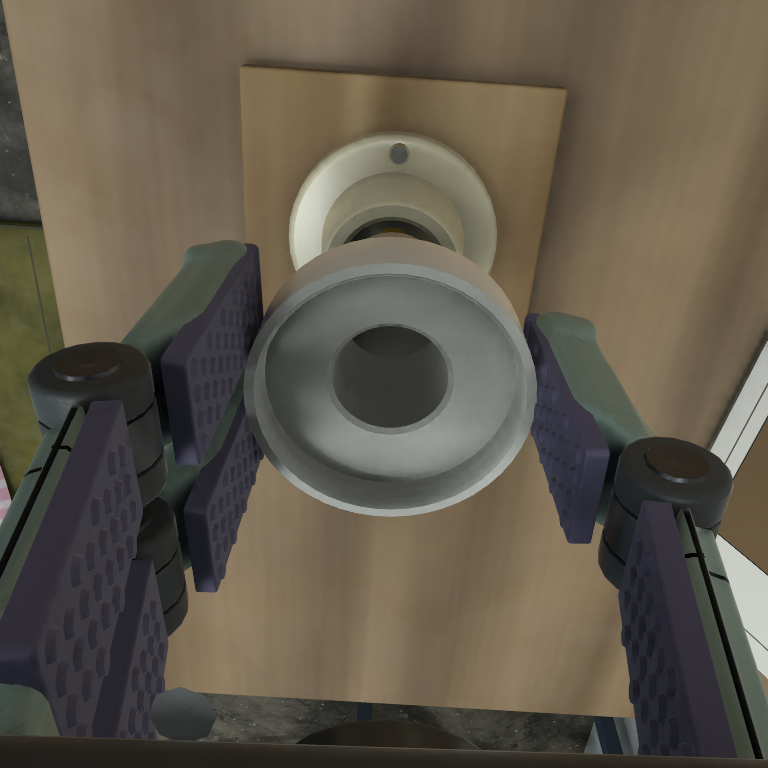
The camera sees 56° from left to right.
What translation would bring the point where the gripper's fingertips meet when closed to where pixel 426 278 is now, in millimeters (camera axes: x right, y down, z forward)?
(6, -19, -12)

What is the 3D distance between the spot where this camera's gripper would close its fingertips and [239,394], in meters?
0.030

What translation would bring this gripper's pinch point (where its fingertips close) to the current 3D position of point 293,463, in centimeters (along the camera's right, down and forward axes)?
(-1.9, 1.4, 0.9)

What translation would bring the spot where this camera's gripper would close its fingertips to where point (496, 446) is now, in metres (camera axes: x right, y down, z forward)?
(0.021, 0.011, 0.008)

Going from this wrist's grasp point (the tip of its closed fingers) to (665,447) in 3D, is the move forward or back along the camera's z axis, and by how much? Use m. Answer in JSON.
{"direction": "back", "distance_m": 0.032}

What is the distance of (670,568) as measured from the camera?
0.082 m

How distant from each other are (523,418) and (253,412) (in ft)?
0.165

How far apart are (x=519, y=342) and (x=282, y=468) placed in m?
0.052

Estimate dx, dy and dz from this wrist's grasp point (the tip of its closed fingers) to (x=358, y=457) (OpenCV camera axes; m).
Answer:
(-0.007, 0.014, 0.015)

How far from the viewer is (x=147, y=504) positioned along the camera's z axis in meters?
0.108

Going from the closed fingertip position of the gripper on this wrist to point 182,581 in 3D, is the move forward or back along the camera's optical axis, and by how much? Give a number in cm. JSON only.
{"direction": "back", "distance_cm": 2.2}

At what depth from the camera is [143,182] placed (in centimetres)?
21.6

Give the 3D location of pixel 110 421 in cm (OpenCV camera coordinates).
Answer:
(-3.2, 0.4, 8.3)

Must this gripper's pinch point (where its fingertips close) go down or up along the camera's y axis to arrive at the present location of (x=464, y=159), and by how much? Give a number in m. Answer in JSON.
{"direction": "up", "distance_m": 0.065}

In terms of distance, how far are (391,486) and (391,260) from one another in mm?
52

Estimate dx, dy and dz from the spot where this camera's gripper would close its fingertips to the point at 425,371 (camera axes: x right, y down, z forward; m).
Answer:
(0.008, -0.004, 0.027)

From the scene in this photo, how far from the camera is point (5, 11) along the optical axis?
193 millimetres

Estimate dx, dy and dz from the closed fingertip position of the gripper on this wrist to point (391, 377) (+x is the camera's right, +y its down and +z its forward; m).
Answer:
(0.000, -0.003, 0.031)

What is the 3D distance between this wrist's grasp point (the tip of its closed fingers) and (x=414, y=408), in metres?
0.018

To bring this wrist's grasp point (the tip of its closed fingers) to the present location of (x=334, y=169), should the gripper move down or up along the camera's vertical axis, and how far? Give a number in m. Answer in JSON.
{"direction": "up", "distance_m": 0.062}
